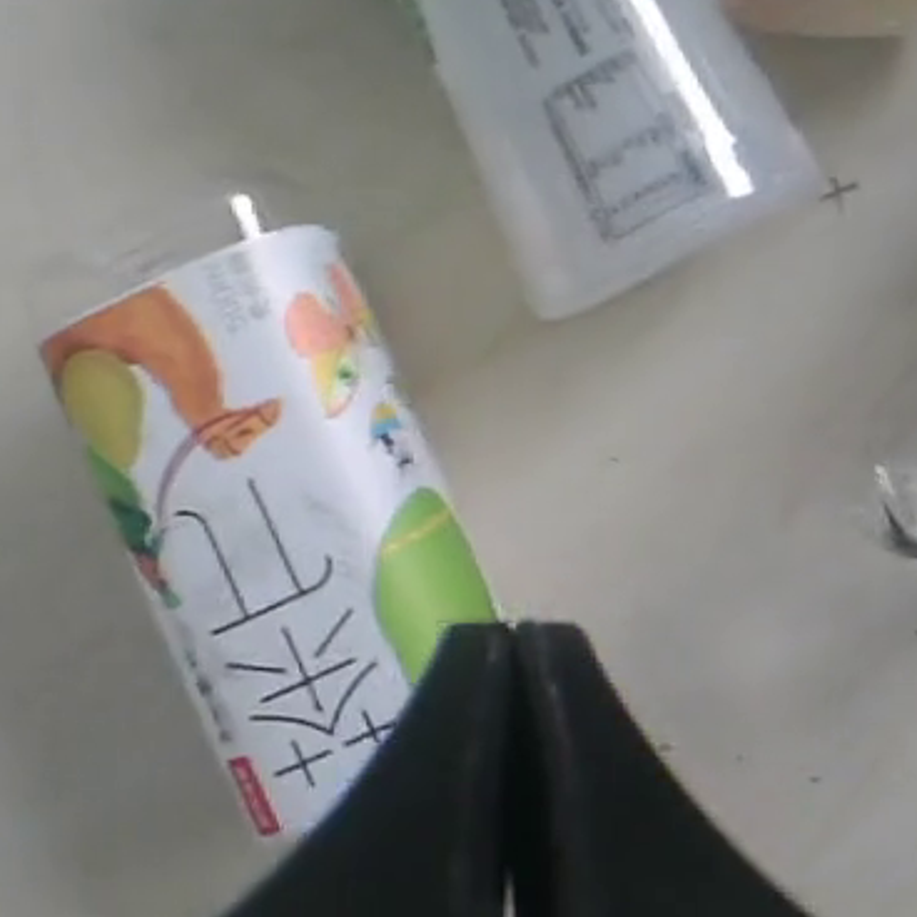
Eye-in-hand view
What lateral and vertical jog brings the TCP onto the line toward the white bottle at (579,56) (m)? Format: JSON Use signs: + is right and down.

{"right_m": 0.011, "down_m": -0.049}

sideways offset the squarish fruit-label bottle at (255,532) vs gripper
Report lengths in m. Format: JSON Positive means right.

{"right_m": -0.050}

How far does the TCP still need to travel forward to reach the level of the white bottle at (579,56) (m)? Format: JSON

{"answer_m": 0.136}

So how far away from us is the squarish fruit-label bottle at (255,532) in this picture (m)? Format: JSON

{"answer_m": 0.234}

